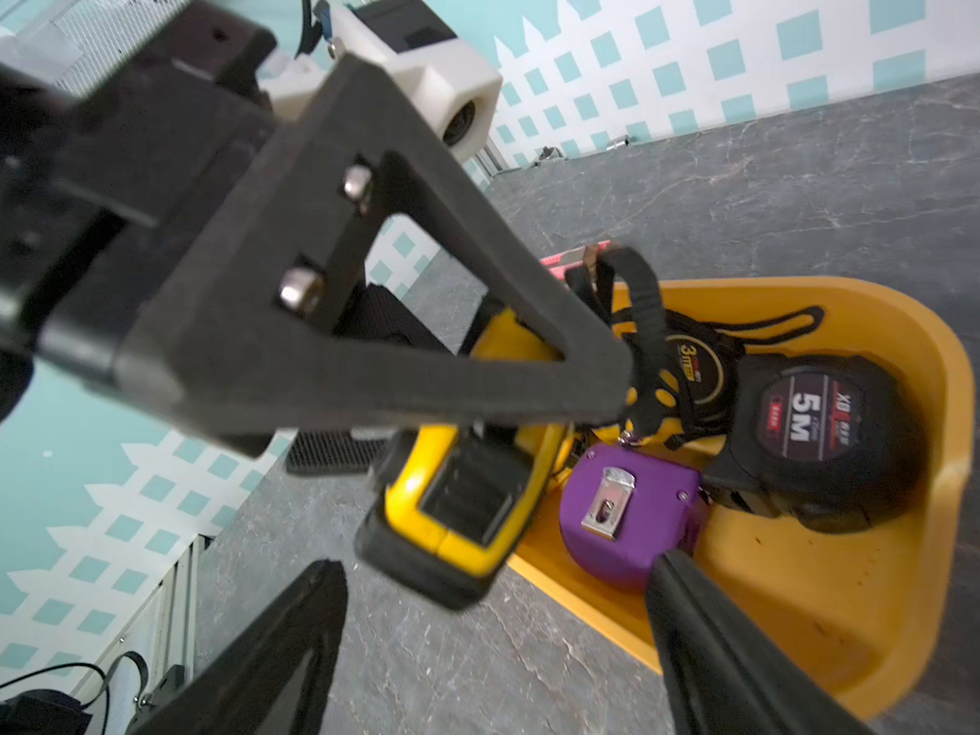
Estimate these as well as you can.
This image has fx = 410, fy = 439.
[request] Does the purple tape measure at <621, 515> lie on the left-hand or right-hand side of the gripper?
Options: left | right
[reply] right
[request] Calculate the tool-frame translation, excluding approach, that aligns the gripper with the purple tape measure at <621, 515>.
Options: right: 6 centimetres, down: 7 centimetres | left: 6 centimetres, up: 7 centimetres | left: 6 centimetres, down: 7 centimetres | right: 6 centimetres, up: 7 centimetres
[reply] right: 6 centimetres, down: 7 centimetres
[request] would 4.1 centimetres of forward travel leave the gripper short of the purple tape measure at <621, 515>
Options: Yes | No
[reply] Yes
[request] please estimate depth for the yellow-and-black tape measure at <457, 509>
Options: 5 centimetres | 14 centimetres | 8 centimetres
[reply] 8 centimetres
